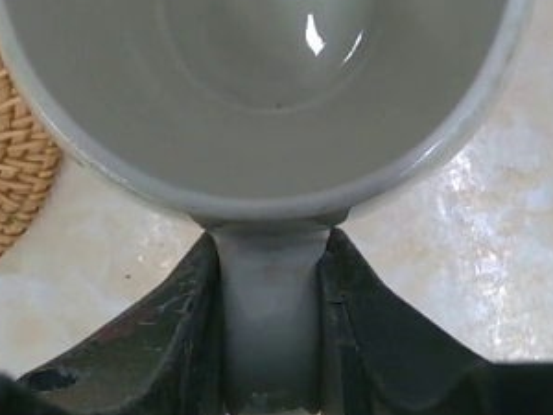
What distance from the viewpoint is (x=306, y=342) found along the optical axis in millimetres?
121

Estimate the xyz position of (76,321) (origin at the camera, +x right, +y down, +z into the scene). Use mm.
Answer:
(-56, 32, 206)

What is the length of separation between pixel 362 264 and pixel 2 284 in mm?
123

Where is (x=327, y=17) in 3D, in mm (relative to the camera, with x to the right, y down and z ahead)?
(11, -41, 152)

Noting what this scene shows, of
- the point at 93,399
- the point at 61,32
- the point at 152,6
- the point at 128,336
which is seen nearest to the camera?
the point at 93,399

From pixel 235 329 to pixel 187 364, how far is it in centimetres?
3.1

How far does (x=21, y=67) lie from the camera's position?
107mm

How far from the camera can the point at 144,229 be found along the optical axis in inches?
7.92

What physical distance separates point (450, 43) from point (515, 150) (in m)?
0.076

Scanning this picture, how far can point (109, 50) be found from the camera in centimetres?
13.1

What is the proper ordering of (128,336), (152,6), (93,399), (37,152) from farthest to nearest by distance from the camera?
(37,152) > (152,6) > (128,336) > (93,399)

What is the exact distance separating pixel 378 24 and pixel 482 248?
77 millimetres

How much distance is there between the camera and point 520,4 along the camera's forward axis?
0.109 metres

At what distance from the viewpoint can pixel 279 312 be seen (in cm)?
12.1

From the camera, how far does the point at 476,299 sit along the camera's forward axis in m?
0.199

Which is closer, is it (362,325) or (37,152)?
(362,325)

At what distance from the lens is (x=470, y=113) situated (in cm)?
11.2

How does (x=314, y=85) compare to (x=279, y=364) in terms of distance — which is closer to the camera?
(x=279, y=364)

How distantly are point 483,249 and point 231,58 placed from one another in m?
0.091

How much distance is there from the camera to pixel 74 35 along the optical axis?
4.77 inches

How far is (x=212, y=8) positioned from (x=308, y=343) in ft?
0.239

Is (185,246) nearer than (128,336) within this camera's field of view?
No

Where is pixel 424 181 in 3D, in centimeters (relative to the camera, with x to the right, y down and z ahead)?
(4.0, -0.7, 19.5)
